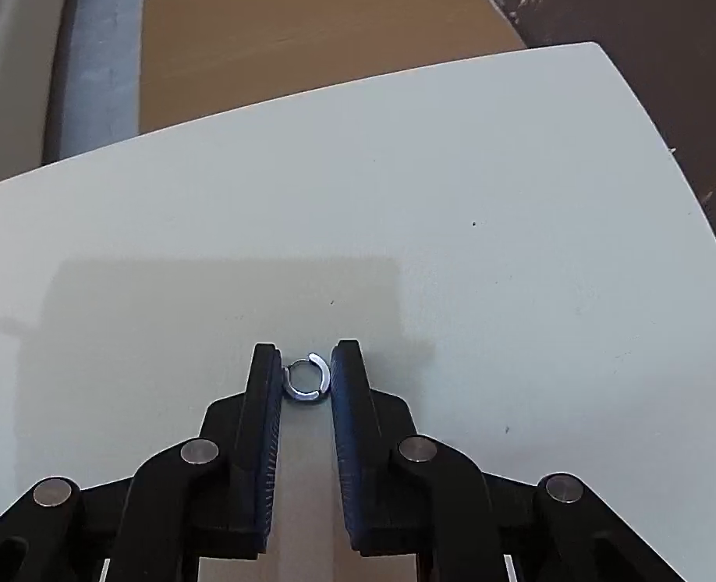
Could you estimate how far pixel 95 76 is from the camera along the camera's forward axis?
28.19 inches

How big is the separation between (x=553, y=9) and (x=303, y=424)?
786mm

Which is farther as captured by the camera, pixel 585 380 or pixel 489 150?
pixel 489 150

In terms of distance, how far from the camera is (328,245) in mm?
143

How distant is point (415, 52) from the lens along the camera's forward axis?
741 millimetres

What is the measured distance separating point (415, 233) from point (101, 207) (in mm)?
104

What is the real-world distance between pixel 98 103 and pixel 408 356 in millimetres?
800

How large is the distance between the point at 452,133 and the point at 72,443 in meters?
0.16

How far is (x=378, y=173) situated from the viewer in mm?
151

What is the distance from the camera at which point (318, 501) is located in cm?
12.1

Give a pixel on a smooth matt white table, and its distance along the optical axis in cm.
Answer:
[490, 247], 14.4 cm

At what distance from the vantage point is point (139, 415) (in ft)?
0.41

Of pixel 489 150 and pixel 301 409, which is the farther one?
pixel 489 150

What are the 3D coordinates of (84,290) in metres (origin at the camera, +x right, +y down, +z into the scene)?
(-0.086, 0.002, 0.135)

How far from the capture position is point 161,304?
0.14 metres

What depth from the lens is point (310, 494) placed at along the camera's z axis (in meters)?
0.12

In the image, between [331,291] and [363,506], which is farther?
[331,291]

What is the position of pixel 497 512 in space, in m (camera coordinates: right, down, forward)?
(0.025, 0.039, 0.075)
